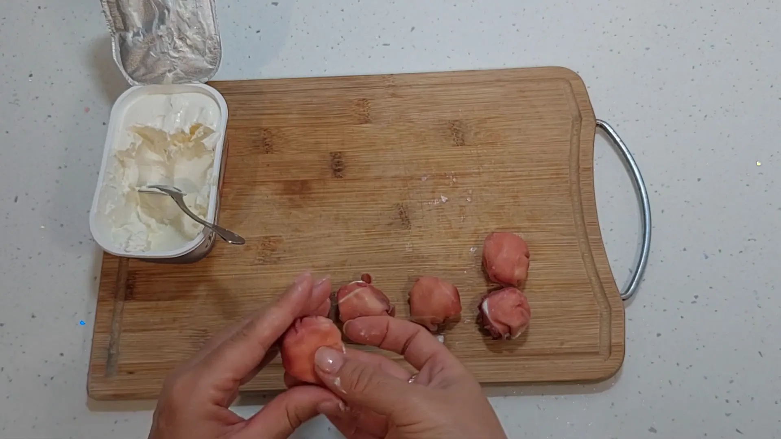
please estimate depth for the white plastic container

20.3 in, roughly.

What's the 3D distance the wooden cutting board at [389, 219] to the white plastic container at [216, 184]?

That's roughly 5.0 in.

Is the separation between the metal handle ring on cutting board at [642, 203] and the camera under 50 in? (Y/N)

Y

